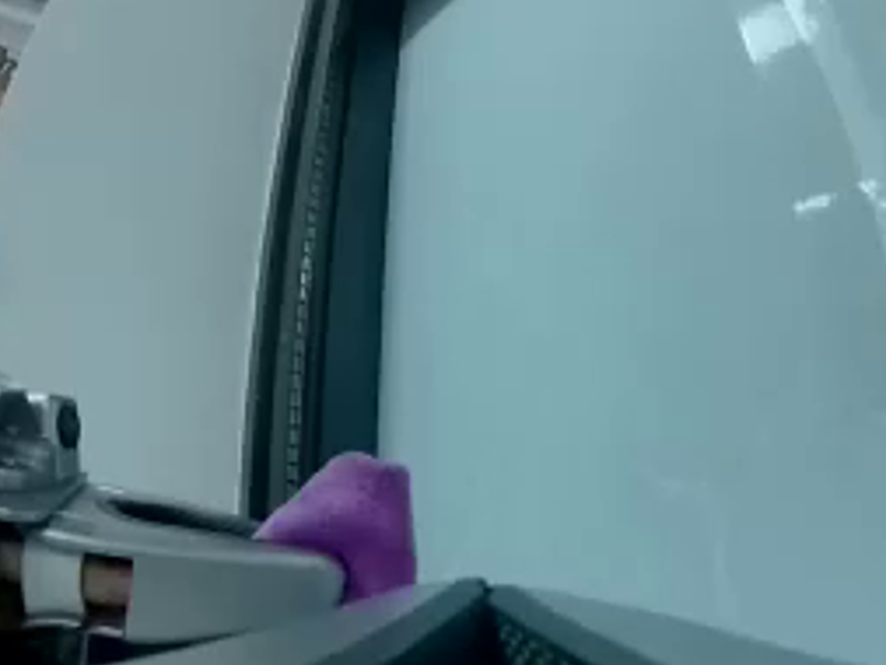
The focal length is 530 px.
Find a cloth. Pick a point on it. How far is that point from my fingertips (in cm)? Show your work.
Where the fingertips would meet: at (440, 575), depth ≈ 10.7 cm
Cloth: at (344, 516), depth ≈ 19.2 cm
Ahead = object depth − fingertip depth = 19.2 − 10.7 = 8.5 cm
Right of the fingertips ≈ -4.2 cm
Down from the fingertips ≈ 1.9 cm
Total distance = √(ahead² + right² + down²) = √(8.5² + (-4.2)² + 1.9²) = 9.7 cm
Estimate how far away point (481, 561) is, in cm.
34.1
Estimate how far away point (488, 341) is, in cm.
37.2
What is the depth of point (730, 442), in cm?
23.5
